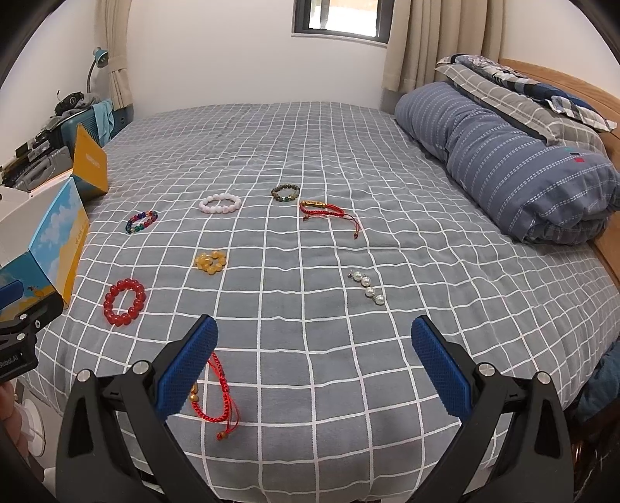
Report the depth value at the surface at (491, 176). About 39.5 cm.
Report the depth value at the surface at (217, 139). About 73.5 cm.
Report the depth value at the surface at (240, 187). About 46.5 cm.
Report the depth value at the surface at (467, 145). About 47.6 cm.
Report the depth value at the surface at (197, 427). About 14.6 cm.
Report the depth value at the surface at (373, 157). About 67.6 cm.
